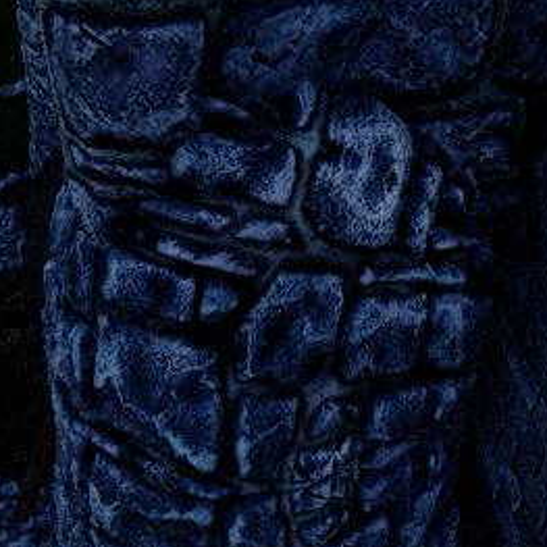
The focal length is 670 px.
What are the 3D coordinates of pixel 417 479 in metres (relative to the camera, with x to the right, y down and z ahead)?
(0.75, 1.12, 3.94)

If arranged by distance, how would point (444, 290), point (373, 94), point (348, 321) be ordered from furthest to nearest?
point (444, 290) → point (348, 321) → point (373, 94)

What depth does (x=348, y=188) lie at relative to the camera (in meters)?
2.75

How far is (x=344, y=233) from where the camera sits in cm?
283

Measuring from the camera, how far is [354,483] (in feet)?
11.5

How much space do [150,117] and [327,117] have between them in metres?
0.71

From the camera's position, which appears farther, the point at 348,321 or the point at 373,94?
the point at 348,321

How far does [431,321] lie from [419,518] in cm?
135

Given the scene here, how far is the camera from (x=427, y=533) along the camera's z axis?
443 cm

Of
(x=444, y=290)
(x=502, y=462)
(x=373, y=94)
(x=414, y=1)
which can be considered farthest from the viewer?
(x=502, y=462)

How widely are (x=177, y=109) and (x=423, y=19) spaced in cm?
102

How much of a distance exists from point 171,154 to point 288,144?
1.56 ft

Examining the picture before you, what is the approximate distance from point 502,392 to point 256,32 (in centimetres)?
236

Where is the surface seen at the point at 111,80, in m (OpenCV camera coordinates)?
(-0.63, -0.75, 2.46)

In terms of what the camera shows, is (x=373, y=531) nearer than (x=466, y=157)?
No

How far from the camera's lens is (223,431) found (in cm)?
305

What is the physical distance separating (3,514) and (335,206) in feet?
39.4

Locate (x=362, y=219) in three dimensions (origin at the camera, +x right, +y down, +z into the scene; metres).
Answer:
(0.35, -0.23, 2.83)

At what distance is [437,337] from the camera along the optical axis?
11.2 feet

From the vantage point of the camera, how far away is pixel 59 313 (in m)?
3.57

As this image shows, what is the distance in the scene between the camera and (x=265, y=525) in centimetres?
328

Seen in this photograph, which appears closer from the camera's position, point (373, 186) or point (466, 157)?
point (373, 186)

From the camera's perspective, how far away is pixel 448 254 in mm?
3363
